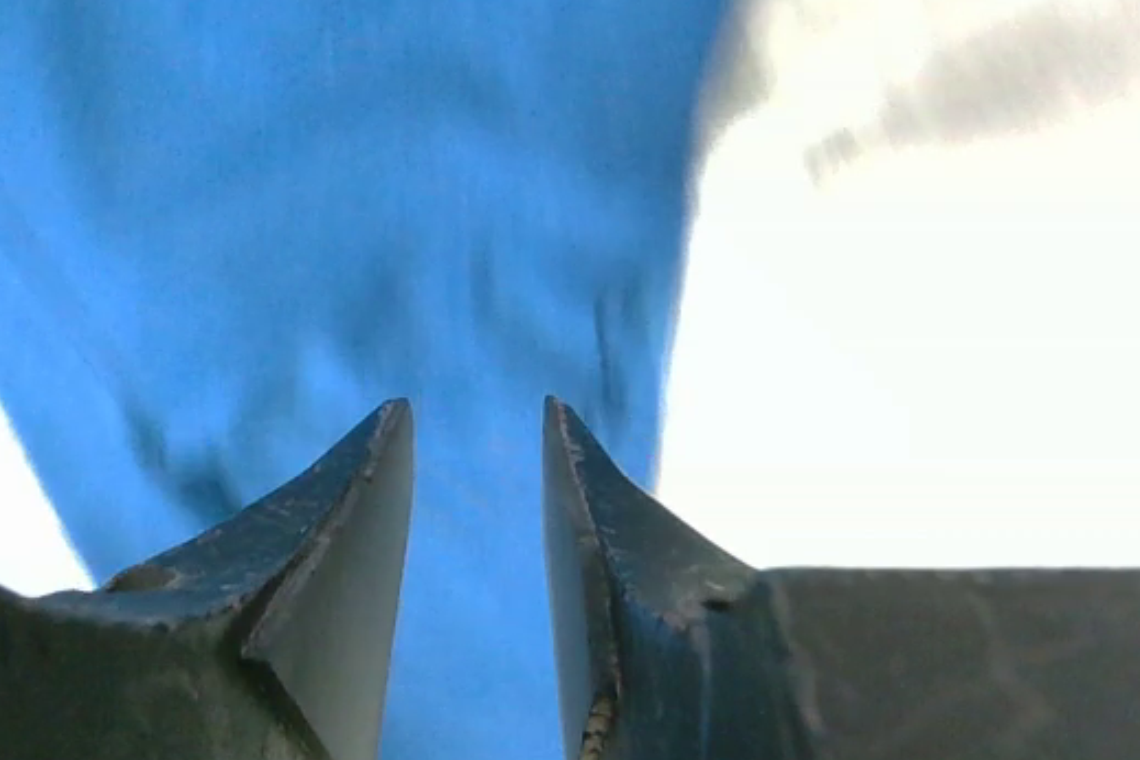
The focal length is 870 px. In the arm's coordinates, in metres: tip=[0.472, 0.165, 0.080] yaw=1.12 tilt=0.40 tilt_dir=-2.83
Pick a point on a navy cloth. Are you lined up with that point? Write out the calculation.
Navy cloth: pixel (264, 110)
Where the gripper would land: (554, 259)
Offset right in the picture ≈ -0.066 m
Offset up in the picture ≈ 0.029 m
Picture right, in the arm's axes = (cos(yaw), sin(yaw)) = (cos(1.12), sin(1.12)) = (0.436, 0.900)
Picture up, in the arm's axes = (-sin(yaw), cos(yaw)) = (-0.900, 0.436)
Move = offset right × picture right + offset up × picture up = -0.066 × (0.436, 0.900) + 0.029 × (-0.900, 0.436) = (-0.055, -0.047) m
Target = tip + move = (0.472, 0.165) + (-0.055, -0.047) = (0.417, 0.118) m
Length of the move = √((-0.055)² + (-0.047)²) = 0.072 m
Lined up (within 0.02 m)? 0.072 ≥ 0.02, so no
